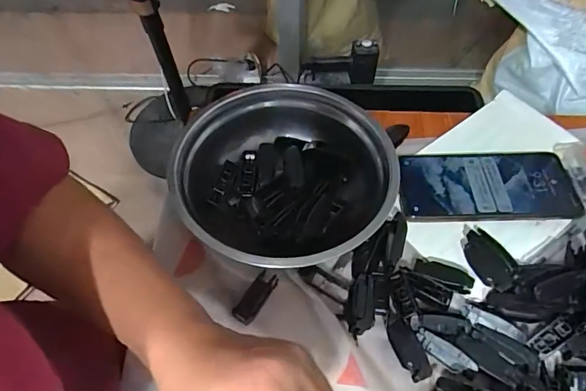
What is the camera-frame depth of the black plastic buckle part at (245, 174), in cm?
45.1
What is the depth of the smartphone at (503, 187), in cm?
42.7
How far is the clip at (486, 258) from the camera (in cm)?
38.5
